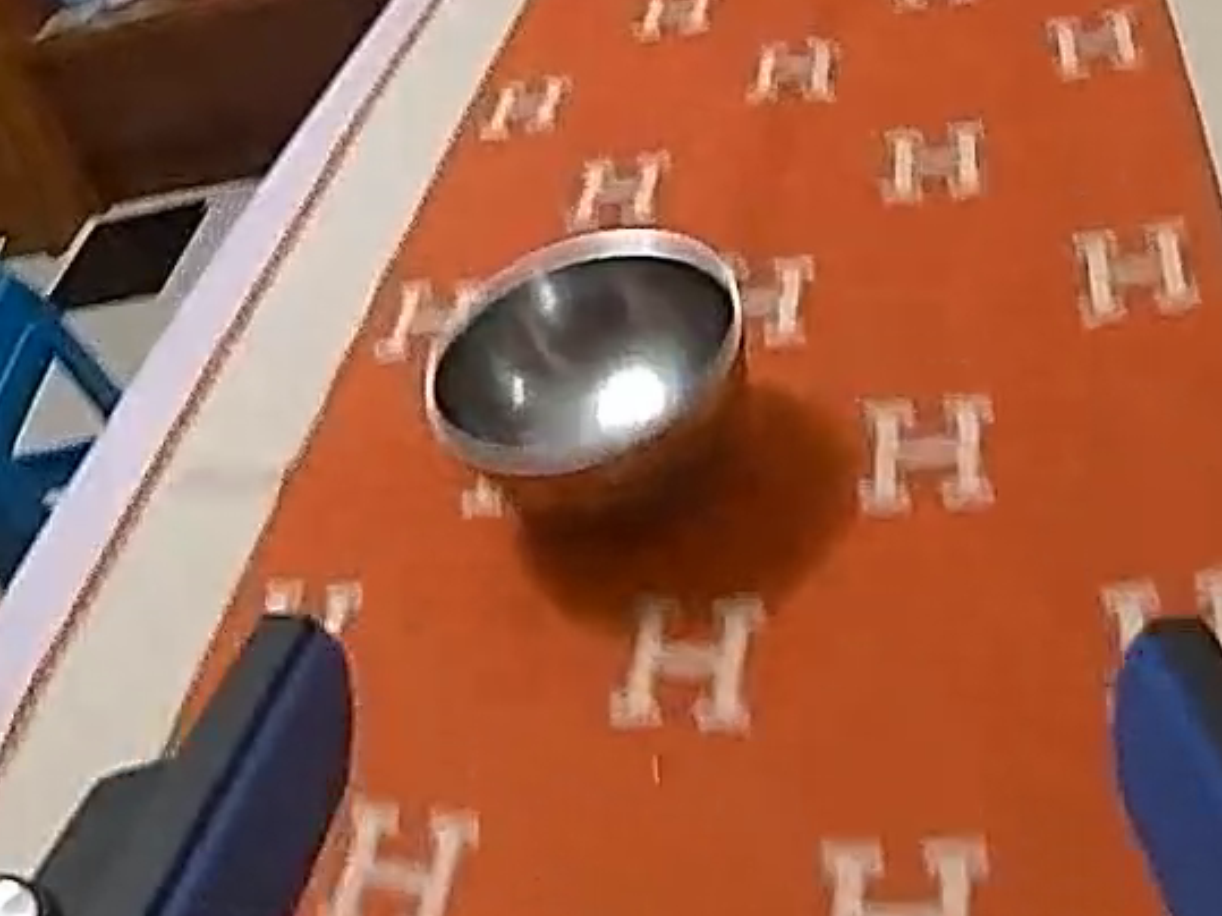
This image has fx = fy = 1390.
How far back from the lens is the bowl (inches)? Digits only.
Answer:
19.2
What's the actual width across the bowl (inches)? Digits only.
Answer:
4.3
